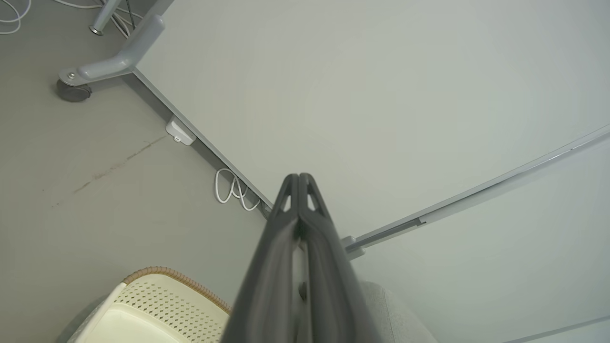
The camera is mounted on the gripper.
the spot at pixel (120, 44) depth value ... 773 mm.
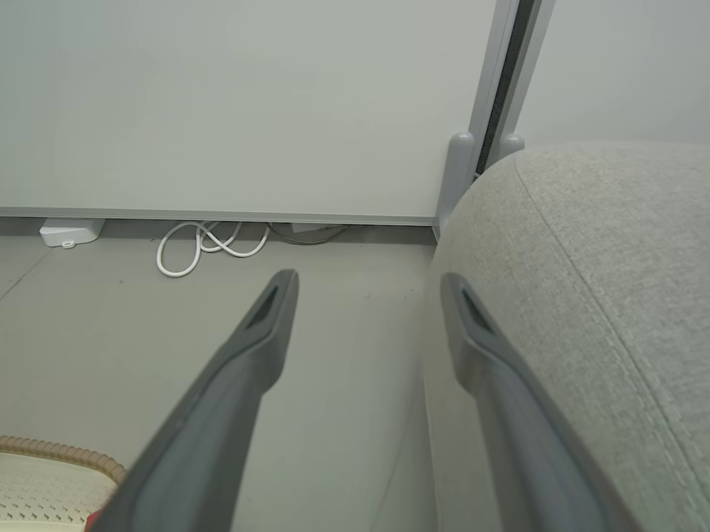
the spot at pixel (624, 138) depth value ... 556 mm.
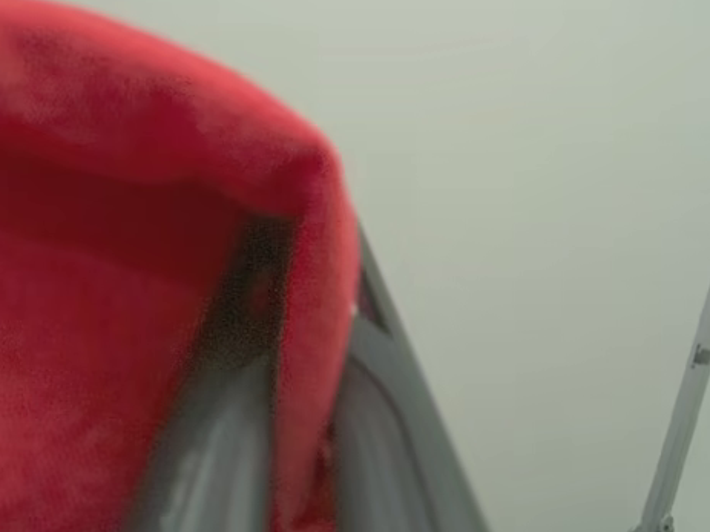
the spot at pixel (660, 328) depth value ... 1077 mm.
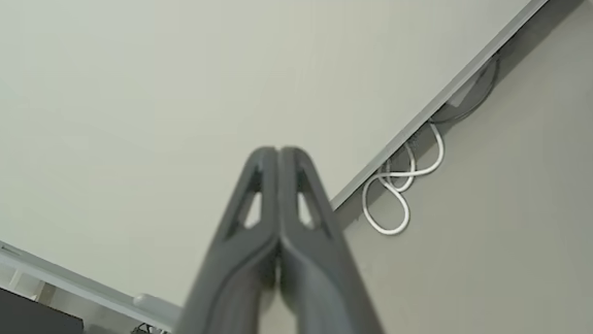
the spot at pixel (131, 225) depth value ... 910 mm.
